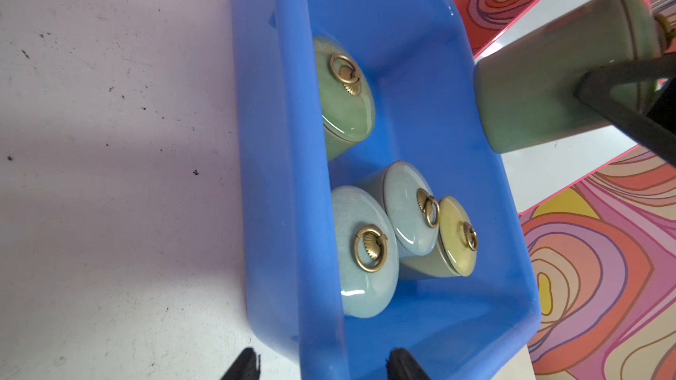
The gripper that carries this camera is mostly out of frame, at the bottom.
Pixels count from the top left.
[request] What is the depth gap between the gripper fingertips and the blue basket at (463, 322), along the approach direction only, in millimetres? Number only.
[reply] 106
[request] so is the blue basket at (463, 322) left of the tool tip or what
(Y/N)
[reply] N
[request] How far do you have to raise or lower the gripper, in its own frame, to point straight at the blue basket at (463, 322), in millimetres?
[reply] down 97
